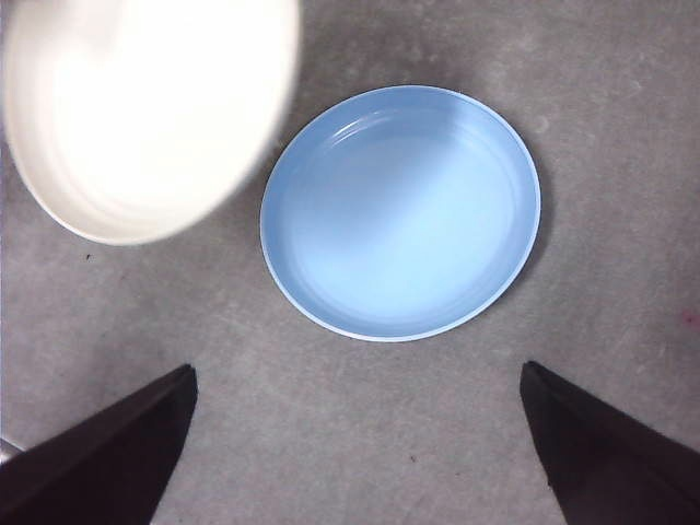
Question: Suppose you drive the end effector forward by 40 cm. Would you still come up short of the white plate near x=142, y=109?
Answer: nope

Question: From the end effector's own viewpoint, up or down to point at the white plate near x=142, y=109?
Answer: up

Question: Advance the TCP 11 cm along its approach direction: would it remain short of the blue plate near x=401, y=213?
Answer: yep

Question: Where's the blue plate near x=401, y=213 relative to the claw, left or right?
Answer: right

